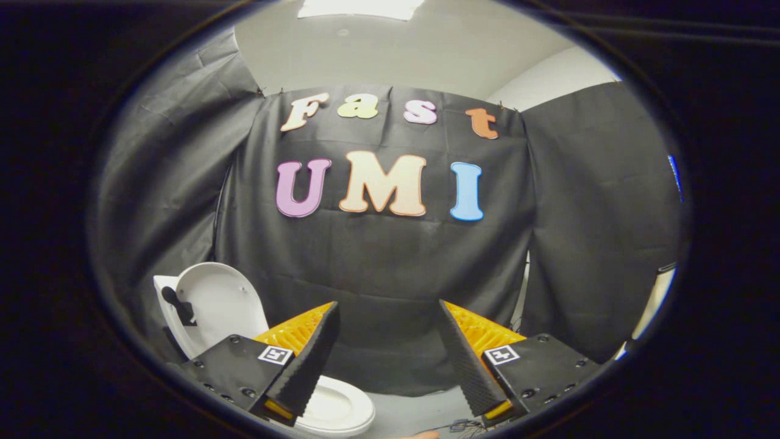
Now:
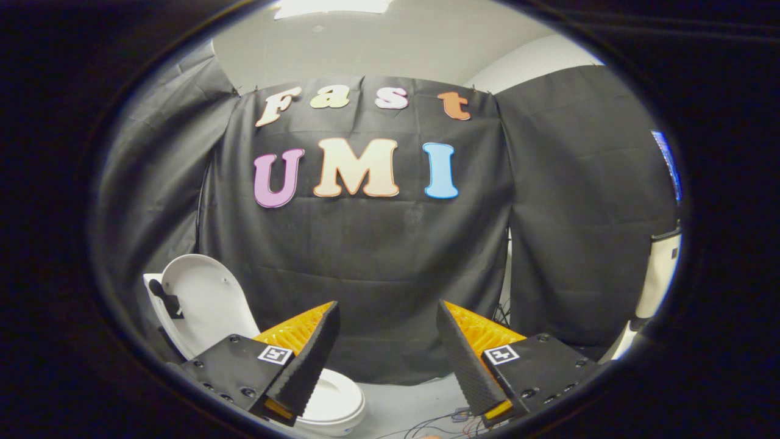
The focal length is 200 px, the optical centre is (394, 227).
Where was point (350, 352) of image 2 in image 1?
[360, 363]
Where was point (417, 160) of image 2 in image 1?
[444, 180]
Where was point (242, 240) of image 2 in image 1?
[260, 246]
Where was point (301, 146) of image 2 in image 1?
[328, 156]
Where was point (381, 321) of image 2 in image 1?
[395, 337]
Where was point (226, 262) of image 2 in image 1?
[243, 268]
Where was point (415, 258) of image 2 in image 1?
[436, 278]
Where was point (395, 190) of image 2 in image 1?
[421, 210]
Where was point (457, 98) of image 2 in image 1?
[485, 115]
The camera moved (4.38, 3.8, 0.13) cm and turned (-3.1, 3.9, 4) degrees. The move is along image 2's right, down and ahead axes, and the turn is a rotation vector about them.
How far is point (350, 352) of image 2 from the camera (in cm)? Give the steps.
In image 1: (360, 363)
Lens distortion: too large to triangulate
Depth by eye ≈ 71.1 cm
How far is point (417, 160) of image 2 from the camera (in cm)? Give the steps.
In image 1: (444, 180)
Lens distortion: too large to triangulate
Depth by eye ≈ 79.3 cm
